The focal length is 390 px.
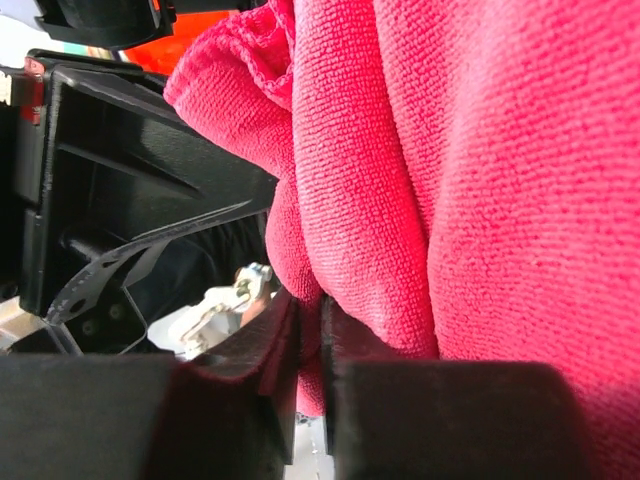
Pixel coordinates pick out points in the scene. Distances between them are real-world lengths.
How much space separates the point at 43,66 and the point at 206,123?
0.064 m

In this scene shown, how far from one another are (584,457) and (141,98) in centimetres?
13.8

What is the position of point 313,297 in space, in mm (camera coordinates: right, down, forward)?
(-4, 18, 118)

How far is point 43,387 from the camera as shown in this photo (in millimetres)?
32

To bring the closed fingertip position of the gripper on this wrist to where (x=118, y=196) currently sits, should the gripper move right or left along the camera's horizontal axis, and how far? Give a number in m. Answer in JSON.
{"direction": "left", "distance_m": 0.073}

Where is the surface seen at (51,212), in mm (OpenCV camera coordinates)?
(-99, -9, 140)

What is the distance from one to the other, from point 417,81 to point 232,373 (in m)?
0.067

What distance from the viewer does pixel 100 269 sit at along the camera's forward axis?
155 millimetres

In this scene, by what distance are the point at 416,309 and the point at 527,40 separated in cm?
5.9

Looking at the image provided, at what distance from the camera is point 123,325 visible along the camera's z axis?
218 millimetres

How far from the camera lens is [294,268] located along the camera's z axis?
11.5 centimetres

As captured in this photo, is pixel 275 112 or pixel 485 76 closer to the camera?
pixel 485 76

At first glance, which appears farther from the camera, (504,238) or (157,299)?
(157,299)

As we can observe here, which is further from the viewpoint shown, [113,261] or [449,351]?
[113,261]

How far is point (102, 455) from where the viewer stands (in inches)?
1.16

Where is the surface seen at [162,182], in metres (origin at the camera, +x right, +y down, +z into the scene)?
(-0.057, -0.019, 0.134)

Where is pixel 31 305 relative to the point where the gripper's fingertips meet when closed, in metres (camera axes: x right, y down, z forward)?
(-0.112, 0.008, 0.004)

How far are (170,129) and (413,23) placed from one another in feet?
0.287

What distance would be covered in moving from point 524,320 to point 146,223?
0.419 feet

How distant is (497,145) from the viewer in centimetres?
6.9

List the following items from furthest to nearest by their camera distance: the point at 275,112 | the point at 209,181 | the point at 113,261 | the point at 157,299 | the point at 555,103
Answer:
the point at 157,299
the point at 113,261
the point at 209,181
the point at 275,112
the point at 555,103

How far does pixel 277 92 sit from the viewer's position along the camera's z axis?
9.6 centimetres

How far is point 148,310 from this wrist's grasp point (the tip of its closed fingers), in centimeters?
102.3

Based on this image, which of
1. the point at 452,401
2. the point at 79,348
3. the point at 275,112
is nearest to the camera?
the point at 452,401

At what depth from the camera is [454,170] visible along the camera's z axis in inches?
3.11

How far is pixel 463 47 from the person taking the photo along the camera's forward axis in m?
0.072

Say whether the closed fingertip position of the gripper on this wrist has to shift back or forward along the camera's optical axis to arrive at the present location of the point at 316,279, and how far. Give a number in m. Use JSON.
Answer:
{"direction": "back", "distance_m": 0.039}
